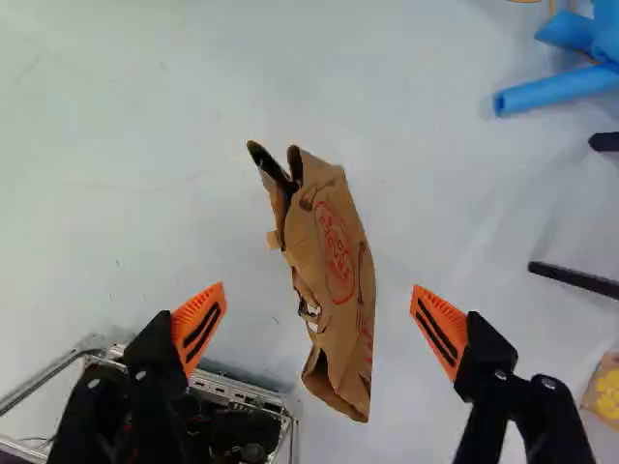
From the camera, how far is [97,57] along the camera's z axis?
484 mm

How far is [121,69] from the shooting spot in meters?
0.492

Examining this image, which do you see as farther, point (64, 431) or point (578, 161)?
point (578, 161)

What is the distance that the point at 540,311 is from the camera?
66.9cm

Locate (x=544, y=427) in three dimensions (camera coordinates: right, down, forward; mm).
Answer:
(89, 74, 87)

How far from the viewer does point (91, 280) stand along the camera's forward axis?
0.580 meters

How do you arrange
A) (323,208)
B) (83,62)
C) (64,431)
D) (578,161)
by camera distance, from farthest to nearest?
(578,161)
(83,62)
(323,208)
(64,431)

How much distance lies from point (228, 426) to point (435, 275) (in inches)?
24.94

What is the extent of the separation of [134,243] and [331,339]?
1.828 ft

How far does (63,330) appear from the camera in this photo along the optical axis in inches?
23.54

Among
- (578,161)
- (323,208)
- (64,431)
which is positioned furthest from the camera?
(578,161)

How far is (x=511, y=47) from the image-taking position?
52.0 cm

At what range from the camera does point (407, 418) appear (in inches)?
28.22

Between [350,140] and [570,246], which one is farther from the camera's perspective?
[570,246]

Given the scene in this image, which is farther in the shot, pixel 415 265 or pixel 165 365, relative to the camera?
pixel 415 265

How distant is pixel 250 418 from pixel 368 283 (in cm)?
43.4

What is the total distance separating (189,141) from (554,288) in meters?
1.061

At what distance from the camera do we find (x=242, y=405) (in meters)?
0.562

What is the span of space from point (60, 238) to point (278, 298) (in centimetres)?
56.3

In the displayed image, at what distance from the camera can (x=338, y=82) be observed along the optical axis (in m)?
0.519

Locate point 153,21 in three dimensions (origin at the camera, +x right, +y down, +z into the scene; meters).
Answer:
(-0.359, -0.476, 0.476)

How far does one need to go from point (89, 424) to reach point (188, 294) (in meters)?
0.580

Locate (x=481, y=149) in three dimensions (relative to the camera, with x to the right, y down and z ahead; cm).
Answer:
(40.0, -22.9, 56.5)
